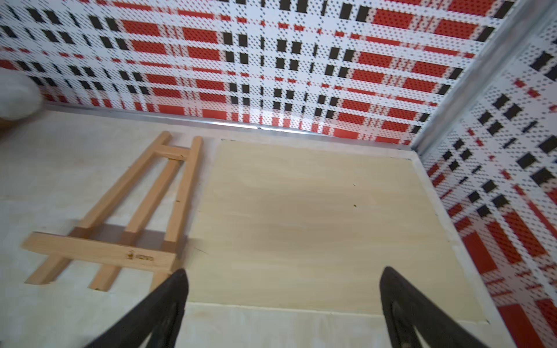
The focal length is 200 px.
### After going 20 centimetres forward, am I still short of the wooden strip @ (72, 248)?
nope

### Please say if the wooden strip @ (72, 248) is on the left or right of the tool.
left

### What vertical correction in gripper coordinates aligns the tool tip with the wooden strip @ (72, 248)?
down: 10.3 centimetres

